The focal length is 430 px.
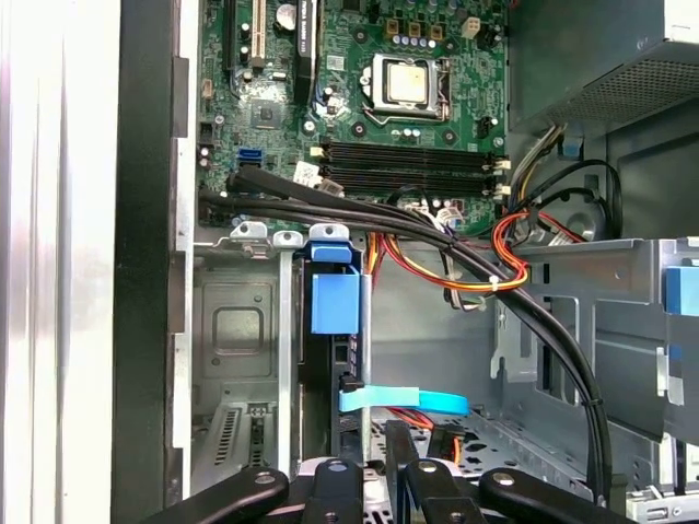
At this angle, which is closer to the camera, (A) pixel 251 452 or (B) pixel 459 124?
(A) pixel 251 452

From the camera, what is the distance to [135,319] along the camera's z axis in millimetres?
158

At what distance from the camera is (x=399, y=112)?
342 mm

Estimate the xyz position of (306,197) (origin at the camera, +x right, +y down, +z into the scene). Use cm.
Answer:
(-2.6, -3.9, 26.1)

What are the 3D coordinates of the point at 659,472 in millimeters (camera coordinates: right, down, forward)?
(157, 107, 216)

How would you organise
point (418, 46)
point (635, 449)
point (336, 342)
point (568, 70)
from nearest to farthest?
point (336, 342), point (635, 449), point (568, 70), point (418, 46)

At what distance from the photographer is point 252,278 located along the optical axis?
333mm

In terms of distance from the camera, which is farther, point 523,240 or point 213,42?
point 523,240

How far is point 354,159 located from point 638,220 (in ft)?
0.791

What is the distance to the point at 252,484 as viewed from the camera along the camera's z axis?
98 millimetres

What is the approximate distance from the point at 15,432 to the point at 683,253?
43.5 cm

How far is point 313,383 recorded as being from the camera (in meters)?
0.191

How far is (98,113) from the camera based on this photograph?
319 mm

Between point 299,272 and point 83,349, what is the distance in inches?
8.52

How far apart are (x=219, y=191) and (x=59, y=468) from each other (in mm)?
232

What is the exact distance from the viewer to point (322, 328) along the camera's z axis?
187 mm

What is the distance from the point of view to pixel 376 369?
1.159 ft
